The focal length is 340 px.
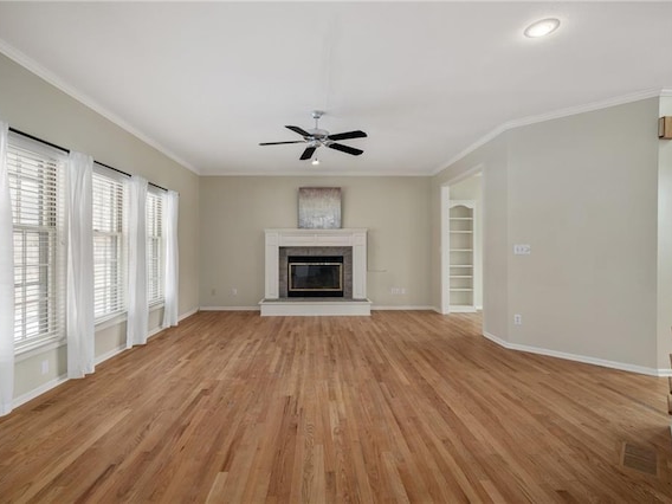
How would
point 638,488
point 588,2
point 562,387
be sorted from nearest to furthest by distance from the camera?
point 638,488 → point 588,2 → point 562,387

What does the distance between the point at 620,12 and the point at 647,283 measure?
2.67m

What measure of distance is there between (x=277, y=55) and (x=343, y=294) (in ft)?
16.8

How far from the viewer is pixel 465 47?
2694 millimetres

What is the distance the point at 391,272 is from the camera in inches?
287

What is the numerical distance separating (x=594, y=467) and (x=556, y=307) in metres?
2.49

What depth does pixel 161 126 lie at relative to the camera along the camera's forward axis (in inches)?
170

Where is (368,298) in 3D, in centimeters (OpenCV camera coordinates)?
(68, 100, 724)

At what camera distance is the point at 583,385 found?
332 cm

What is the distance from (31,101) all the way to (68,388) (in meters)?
2.60

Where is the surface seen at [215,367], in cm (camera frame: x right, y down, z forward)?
(-133, 127, 366)

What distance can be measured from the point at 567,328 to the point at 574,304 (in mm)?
297

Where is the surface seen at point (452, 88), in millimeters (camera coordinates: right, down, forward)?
(1149, -1627, 3399)

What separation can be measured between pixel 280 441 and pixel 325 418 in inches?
17.4

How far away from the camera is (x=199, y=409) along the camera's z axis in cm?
267

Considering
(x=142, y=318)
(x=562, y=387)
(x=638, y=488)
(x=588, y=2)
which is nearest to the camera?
(x=638, y=488)

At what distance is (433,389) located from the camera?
3.13 meters

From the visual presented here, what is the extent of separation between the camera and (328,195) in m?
7.08

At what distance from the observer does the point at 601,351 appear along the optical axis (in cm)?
390

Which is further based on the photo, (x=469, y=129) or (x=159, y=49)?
(x=469, y=129)

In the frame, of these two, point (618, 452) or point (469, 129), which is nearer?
point (618, 452)

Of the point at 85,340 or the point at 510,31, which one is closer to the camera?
the point at 510,31

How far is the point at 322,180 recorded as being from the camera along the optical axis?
7177 mm
